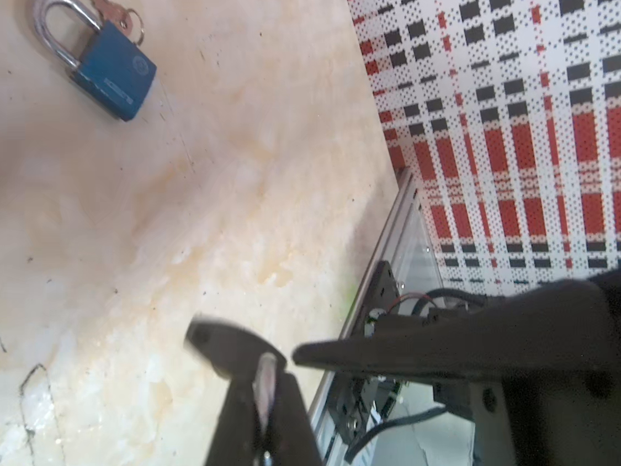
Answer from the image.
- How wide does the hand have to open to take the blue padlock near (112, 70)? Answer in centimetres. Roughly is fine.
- 3 centimetres
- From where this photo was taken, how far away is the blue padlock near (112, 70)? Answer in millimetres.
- 191 millimetres
